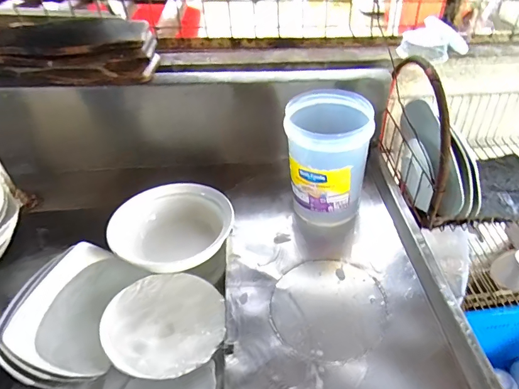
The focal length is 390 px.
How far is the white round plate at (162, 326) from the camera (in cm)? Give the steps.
Endpoints: (99, 327), (226, 327)
Real size ≈ 21.2 cm
Size in pixels = 226 − 99 = 127 px
Depth = focal length × real size / size in pixels = 390 × 21.2 / 127 = 65.1 cm
